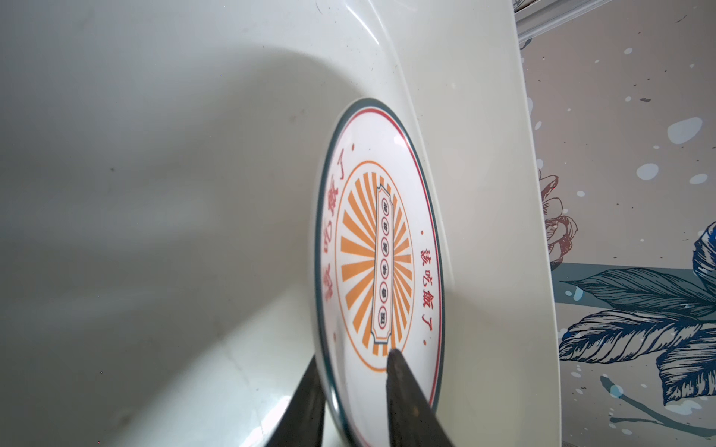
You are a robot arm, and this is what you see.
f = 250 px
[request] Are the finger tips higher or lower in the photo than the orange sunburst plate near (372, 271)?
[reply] lower
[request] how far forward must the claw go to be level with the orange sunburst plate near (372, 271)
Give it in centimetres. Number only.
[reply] 4.1
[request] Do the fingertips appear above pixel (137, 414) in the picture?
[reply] yes
